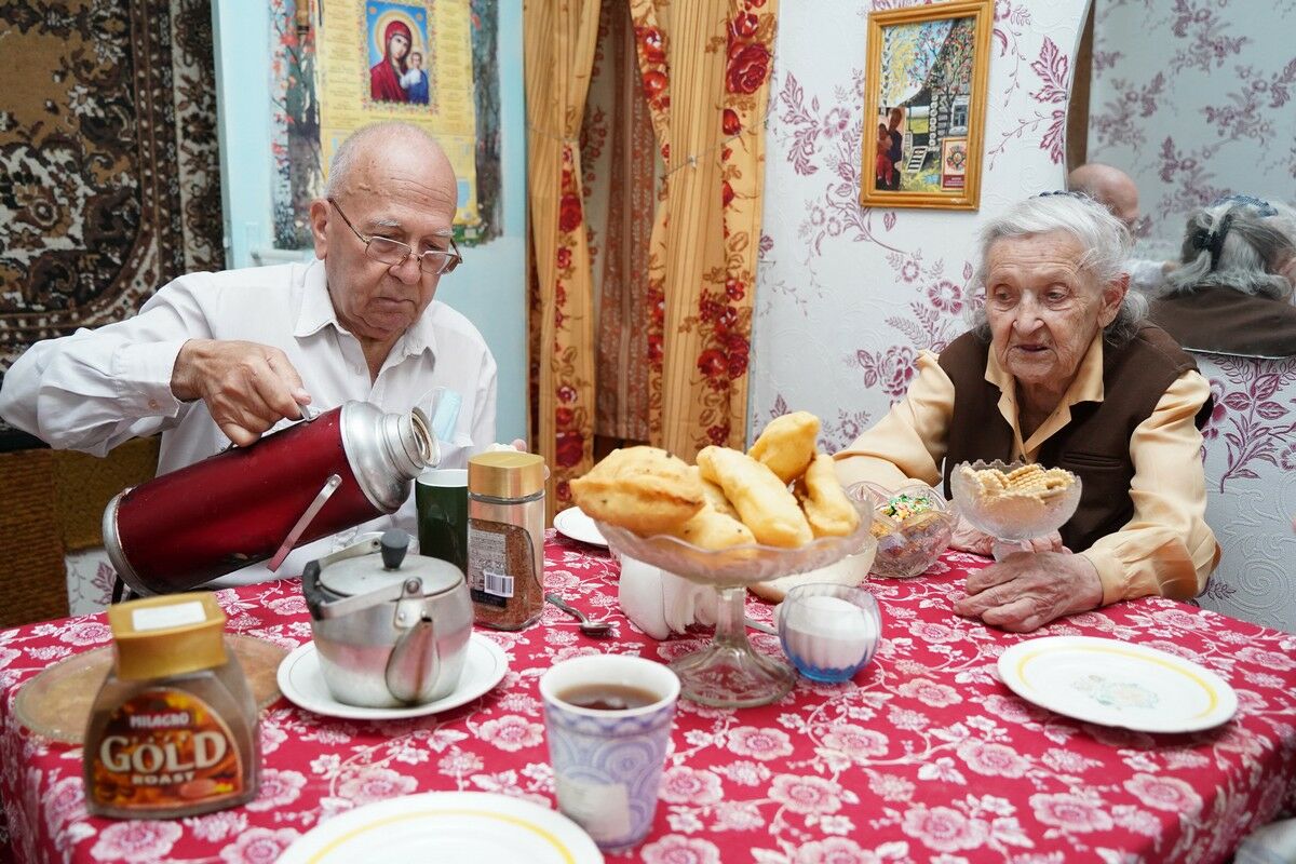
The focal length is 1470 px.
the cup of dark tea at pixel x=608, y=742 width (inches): 2.9
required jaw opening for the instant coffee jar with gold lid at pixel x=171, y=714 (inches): 4.1
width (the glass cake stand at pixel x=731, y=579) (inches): 7.7
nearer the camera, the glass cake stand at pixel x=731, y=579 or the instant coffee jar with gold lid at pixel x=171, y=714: instant coffee jar with gold lid
